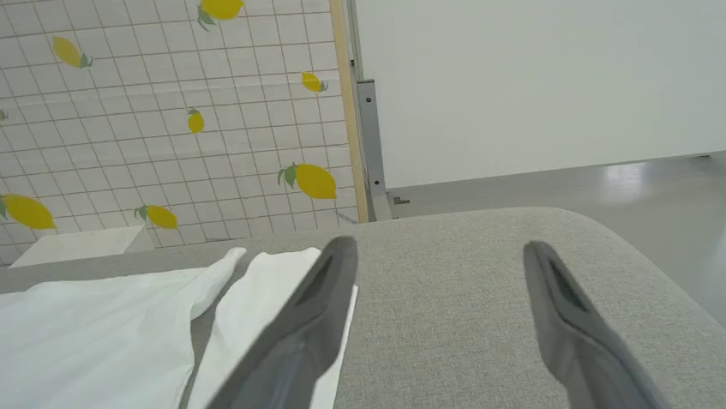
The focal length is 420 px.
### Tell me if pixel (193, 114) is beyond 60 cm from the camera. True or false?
True

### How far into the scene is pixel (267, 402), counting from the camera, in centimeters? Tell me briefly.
The distance from the camera to pixel (267, 402) is 6.9 cm.

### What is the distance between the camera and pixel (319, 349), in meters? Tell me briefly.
The z-distance from the camera to pixel (319, 349) is 0.084 m.

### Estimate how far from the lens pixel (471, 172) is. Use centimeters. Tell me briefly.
From where the picture was taken, pixel (471, 172) is about 112.1 cm away.

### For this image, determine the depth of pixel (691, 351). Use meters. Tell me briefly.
In this image, the depth of pixel (691, 351) is roughly 0.264 m.

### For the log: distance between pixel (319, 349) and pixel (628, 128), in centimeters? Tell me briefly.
A string stretched from pixel (319, 349) to pixel (628, 128) would measure 125.1 cm.

